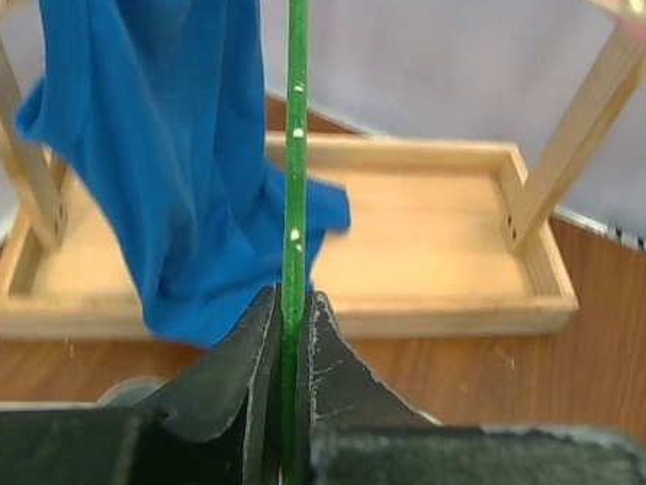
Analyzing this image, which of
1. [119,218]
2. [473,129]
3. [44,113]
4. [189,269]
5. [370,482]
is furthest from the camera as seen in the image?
[473,129]

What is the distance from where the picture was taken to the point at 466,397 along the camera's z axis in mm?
566

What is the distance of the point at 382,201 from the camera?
2.270 feet

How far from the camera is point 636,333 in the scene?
63.3cm

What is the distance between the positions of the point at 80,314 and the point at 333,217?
0.920 feet

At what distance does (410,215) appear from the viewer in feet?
2.241

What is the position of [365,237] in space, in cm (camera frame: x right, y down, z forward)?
(4.9, -0.7, 65.6)

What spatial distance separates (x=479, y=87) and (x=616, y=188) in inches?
8.72

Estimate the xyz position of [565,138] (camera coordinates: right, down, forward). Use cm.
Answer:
(23.7, -10.2, 54.4)

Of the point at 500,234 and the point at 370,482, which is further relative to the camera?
the point at 500,234

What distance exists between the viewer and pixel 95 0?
0.967 feet

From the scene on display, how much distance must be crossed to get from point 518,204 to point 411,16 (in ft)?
0.860

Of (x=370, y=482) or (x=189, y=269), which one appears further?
(x=189, y=269)

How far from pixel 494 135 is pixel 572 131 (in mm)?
219

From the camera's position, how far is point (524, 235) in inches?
25.03

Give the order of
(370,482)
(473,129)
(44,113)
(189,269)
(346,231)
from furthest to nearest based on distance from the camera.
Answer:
(473,129)
(346,231)
(189,269)
(44,113)
(370,482)

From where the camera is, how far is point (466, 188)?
2.362 feet

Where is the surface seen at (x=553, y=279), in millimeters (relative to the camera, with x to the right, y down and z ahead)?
(245, 39, 601)

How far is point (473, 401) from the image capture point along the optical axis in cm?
56.4

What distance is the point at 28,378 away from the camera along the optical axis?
0.524 m

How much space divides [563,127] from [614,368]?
26.3cm

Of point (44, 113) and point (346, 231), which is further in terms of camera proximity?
point (346, 231)

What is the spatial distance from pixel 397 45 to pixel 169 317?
1.480 ft
